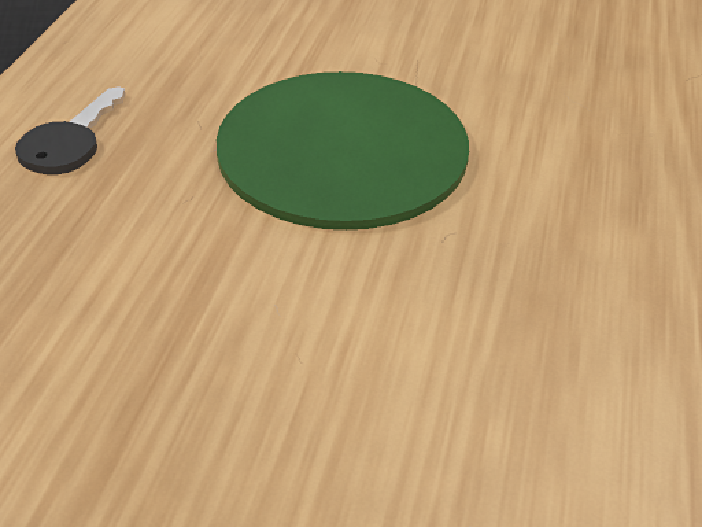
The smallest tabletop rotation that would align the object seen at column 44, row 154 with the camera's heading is 23°.
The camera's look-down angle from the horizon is 43°.
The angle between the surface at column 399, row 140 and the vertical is 90°.
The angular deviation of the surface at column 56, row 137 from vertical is 90°.
